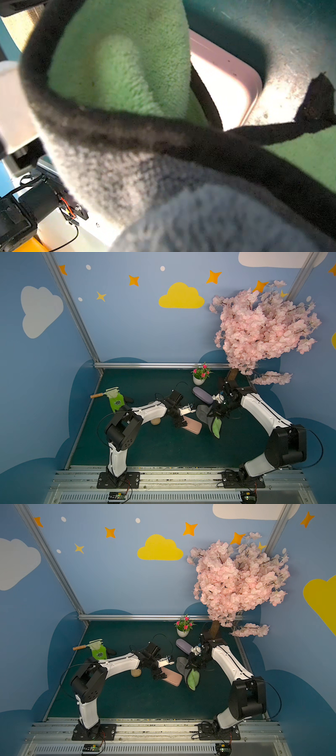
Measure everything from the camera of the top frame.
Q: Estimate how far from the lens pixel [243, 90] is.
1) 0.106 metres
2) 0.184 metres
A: 2) 0.184 metres
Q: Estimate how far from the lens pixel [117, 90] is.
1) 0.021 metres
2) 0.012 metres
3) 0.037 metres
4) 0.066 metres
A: 4) 0.066 metres
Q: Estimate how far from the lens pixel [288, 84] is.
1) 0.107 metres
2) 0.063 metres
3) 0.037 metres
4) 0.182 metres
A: 4) 0.182 metres
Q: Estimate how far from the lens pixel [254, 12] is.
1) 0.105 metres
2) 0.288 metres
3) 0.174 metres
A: 3) 0.174 metres
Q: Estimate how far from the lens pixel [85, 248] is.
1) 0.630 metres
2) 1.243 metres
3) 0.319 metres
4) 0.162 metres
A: 1) 0.630 metres
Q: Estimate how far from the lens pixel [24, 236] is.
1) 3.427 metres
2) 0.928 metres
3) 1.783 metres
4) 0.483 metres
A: 4) 0.483 metres
